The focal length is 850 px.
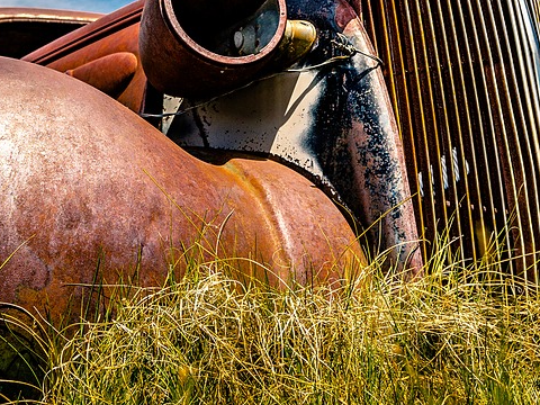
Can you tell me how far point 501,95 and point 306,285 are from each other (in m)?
1.19

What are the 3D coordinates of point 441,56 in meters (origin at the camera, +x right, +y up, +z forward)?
(0.72, 0.61, 3.47)

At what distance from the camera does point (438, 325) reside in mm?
2546

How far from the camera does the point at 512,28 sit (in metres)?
3.52

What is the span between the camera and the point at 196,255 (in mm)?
2732

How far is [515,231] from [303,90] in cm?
103

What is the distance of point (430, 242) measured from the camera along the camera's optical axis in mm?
3352

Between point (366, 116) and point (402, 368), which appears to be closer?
point (402, 368)

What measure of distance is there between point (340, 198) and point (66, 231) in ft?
3.88

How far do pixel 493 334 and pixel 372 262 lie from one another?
0.59m

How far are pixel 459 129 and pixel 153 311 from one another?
1.55 m

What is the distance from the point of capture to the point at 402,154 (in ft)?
10.9

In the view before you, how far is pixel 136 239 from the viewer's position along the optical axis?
2597 mm

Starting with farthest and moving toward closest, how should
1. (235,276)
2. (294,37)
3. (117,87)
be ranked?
(117,87), (294,37), (235,276)

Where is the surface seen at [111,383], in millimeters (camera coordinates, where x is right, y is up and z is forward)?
(-405, -468, 2323)

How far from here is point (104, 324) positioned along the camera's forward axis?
8.20ft

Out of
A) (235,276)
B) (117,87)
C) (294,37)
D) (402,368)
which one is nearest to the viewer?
(402,368)

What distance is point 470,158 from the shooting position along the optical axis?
339 centimetres

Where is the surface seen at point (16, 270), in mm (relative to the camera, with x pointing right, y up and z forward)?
(-683, -181, 2431)

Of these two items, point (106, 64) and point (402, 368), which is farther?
point (106, 64)

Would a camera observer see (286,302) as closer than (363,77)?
Yes

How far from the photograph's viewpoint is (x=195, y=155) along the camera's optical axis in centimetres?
324

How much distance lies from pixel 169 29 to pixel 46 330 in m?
1.17
